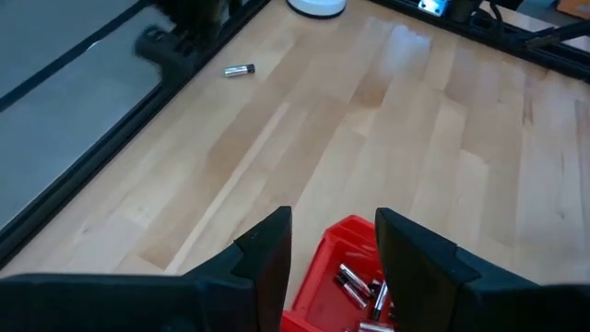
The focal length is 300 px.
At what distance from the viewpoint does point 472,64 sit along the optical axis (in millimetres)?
581

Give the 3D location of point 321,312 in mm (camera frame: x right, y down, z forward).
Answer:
(26, 155, 322)

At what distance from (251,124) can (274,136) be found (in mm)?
39

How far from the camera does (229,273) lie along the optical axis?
0.200 feet

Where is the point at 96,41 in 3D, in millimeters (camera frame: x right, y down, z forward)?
(-1135, -718, 1668)

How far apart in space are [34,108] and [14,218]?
1473mm

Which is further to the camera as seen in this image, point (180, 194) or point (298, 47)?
point (298, 47)

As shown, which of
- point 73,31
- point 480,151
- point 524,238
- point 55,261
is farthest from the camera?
point 73,31

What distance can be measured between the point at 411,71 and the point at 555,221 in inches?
12.80

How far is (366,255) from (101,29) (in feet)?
6.796

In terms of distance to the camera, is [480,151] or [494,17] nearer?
[480,151]

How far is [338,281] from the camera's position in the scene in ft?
1.102

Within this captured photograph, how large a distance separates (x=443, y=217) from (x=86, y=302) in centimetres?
43.0

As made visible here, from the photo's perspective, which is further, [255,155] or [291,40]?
[291,40]

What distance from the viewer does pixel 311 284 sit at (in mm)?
295

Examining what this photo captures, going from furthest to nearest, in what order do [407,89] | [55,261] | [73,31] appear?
[73,31] > [407,89] > [55,261]

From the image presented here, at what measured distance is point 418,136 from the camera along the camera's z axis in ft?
1.543

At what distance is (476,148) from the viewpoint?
1.543ft

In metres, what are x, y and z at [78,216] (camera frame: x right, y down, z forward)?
(-0.256, 0.055, 0.346)

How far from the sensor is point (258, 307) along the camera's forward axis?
0.062m

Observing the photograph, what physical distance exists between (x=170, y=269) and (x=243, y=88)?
0.287 metres

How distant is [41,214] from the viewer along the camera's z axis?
33.2cm

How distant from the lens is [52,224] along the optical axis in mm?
337
